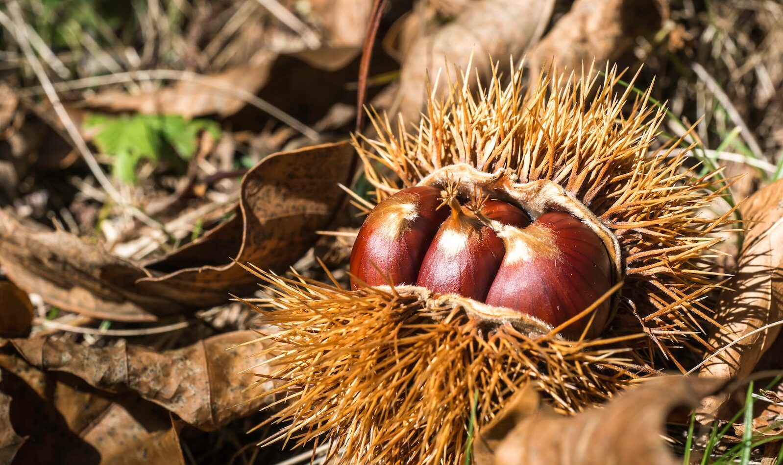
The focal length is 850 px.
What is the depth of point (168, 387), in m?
0.188
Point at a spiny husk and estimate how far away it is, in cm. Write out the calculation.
Pixel: (412, 370)
Opposite edges: (275, 364), (632, 377)
Apparent size = sqrt((632 - 275)**2 + (377 - 364)**2) = 357 px
Physical size ~ 6.5 cm
Distance from the camera = focal length * physical size / apparent size = 850 * 6.5 / 357 = 15.5 cm
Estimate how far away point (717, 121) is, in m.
0.257
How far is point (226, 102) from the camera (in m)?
0.289
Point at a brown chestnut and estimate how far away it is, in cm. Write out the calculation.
Pixel: (554, 272)
Opposite edges: (501, 236), (607, 305)
Apparent size = sqrt((607 - 501)**2 + (305 - 236)**2) = 126 px
Physical size ~ 2.3 cm
Distance from the camera = focal length * physical size / apparent size = 850 * 2.3 / 126 = 15.5 cm
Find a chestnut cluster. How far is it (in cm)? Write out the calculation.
Pixel: (484, 253)
Opposite edges: (360, 230), (611, 279)
Apparent size = sqrt((611 - 360)**2 + (279 - 230)**2) = 256 px
Physical size ~ 4.8 cm
Distance from the camera = focal length * physical size / apparent size = 850 * 4.8 / 256 = 15.9 cm
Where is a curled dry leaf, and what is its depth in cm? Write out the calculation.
Pixel: (161, 373)
Opposite edges: (13, 345), (264, 399)
Apparent size = sqrt((264 - 13)**2 + (399 - 345)**2) = 257 px
Physical size ~ 5.8 cm
Distance from the camera = focal length * physical size / apparent size = 850 * 5.8 / 257 = 19.2 cm
